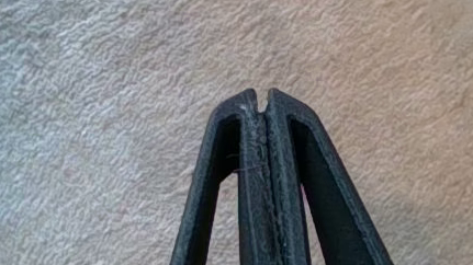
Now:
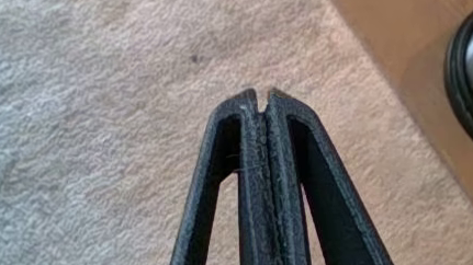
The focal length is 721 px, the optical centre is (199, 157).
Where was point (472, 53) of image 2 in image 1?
out of view
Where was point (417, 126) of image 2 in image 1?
out of view
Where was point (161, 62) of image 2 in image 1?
out of view
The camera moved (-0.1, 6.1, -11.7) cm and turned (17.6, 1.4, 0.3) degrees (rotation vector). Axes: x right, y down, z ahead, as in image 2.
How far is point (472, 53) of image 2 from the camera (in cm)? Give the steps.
Same point in image 1: out of view, so can't triangulate
Depth ~ 82.4 cm
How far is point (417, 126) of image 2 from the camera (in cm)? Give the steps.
Same point in image 1: out of view, so can't triangulate
Depth ~ 82.8 cm
